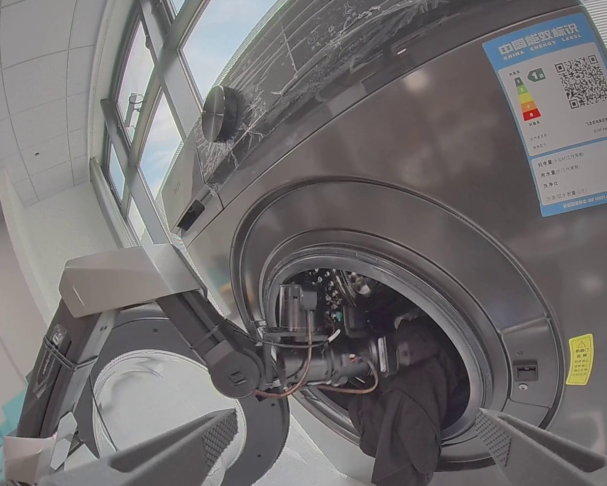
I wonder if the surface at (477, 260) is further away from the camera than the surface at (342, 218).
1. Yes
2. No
2. No
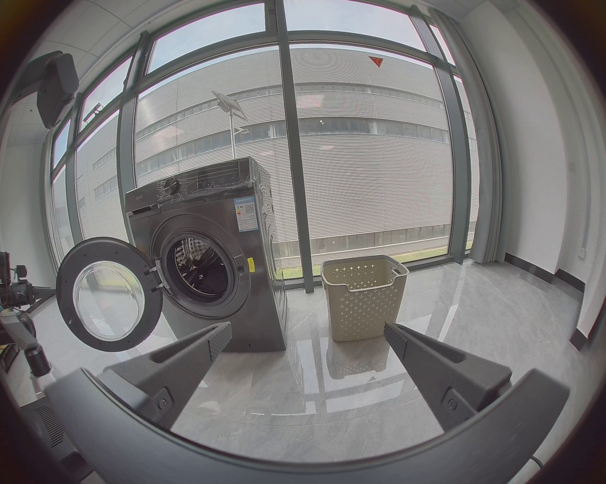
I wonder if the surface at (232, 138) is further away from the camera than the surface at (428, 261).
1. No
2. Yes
1. No
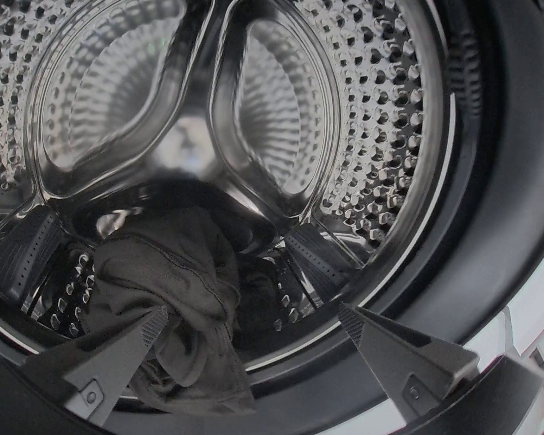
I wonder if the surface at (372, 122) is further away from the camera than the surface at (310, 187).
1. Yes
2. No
2. No
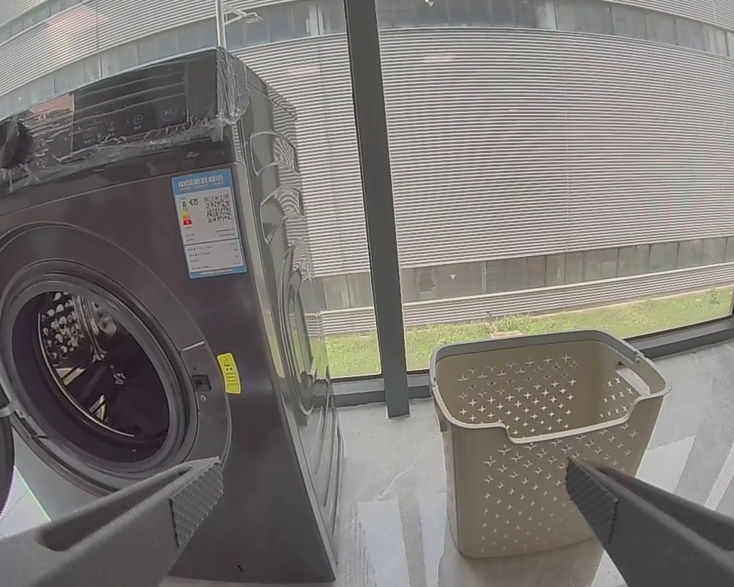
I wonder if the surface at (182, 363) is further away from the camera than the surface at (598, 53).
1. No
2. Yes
1. No
